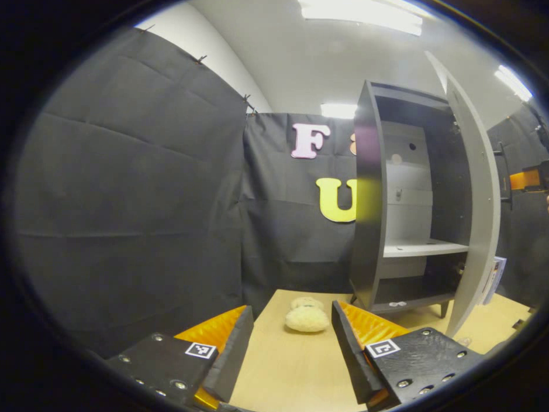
Quick one: depth of the cabinet at x=374, y=229?
A: 29.2cm
B: 53.3cm
C: 97.2cm
=> B
What distance separates point x=385, y=112 from the camera?
A: 29.6cm
B: 14.2cm
C: 61.6cm
=> C
If I'm looking through this camera, how far away is point x=197, y=158?
A: 93.9cm
B: 158.7cm
C: 55.6cm
=> A
At what distance from the camera does point x=212, y=120 appear?
A: 105.3cm
B: 48.8cm
=> A
whats closer to the camera point x=294, y=130 or point x=167, y=195
A: point x=167, y=195
B: point x=294, y=130
=> A
Report the depth value at point x=225, y=86.
A: 28.3cm
B: 57.3cm
C: 116.3cm
=> C
For the log: distance between point x=197, y=158 and point x=278, y=277?
A: 14.6cm
B: 27.1cm
C: 50.4cm
D: 93.6cm
=> D
Where along the depth axis is point x=278, y=277, counting from the camera?
A: 222.5cm
B: 55.0cm
C: 110.6cm
D: 27.3cm
=> C
